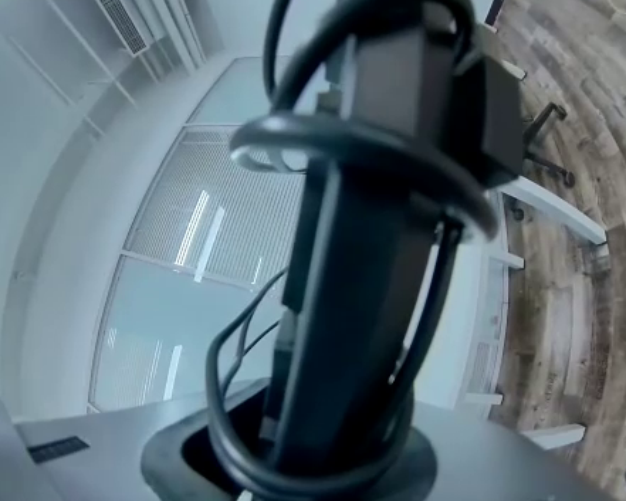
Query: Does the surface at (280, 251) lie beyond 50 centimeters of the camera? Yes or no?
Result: Yes.
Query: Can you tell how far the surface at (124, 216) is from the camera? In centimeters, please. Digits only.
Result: 109.4
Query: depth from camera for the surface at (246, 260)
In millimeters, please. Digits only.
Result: 1040
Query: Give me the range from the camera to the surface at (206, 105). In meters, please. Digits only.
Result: 1.410
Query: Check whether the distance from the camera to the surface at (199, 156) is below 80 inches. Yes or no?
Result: Yes.
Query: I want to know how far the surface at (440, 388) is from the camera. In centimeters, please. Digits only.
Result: 83.6
